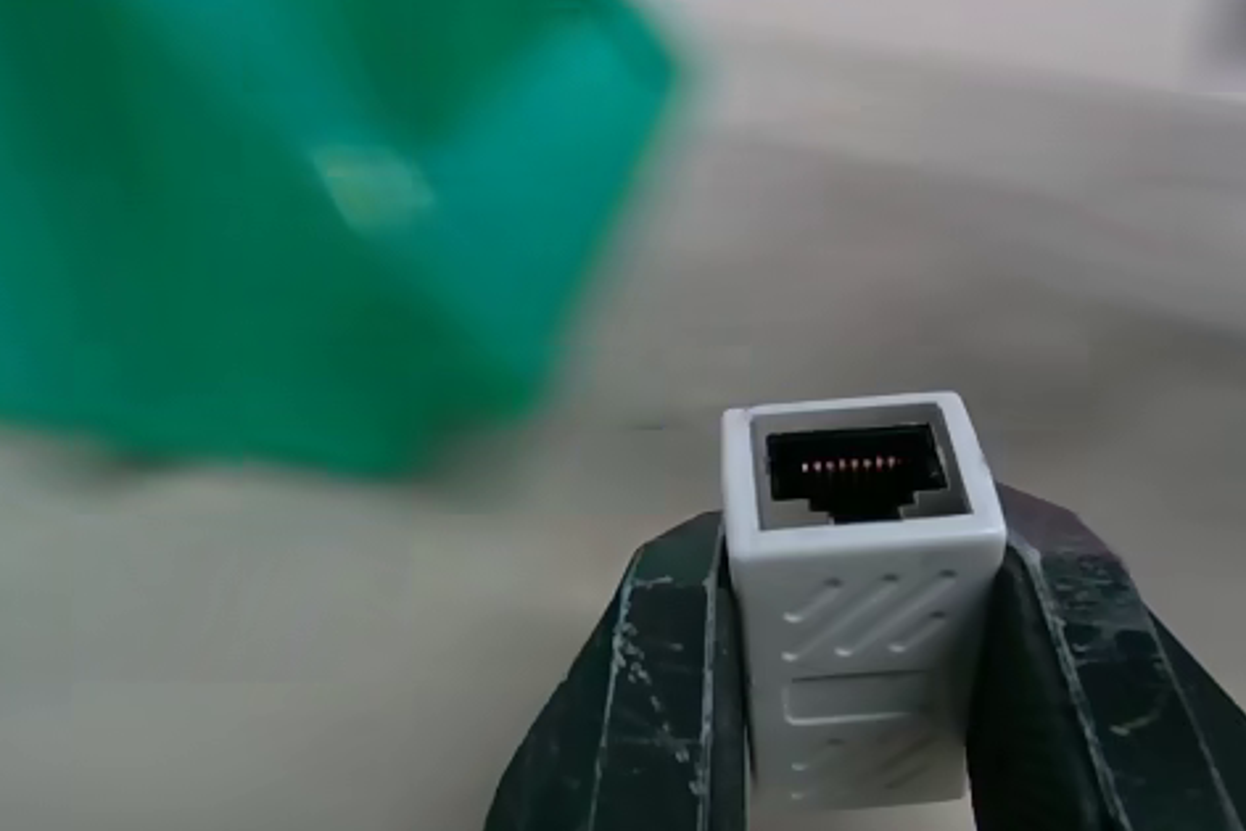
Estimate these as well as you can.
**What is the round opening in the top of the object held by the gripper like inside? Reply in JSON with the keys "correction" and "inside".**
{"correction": "The opening is not round; it is roughly rectangular with a stepped notch.", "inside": "black with a row of small metal contacts"}

**How wide should I open the fingers to get around the coupler at column 859, row 589 (cm)?**
2 cm

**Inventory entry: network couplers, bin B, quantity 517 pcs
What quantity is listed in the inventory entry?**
517 pcs

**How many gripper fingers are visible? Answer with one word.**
Two

**Tell me how far into the scene the coupler at column 859, row 589 sits, measured from the camera. [cm]**
8 cm

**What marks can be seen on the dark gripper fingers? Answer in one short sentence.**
They have pale scratches and scuffs.

**Please tell me how long the coupler at column 859, row 589 is. [cm]**
4 cm

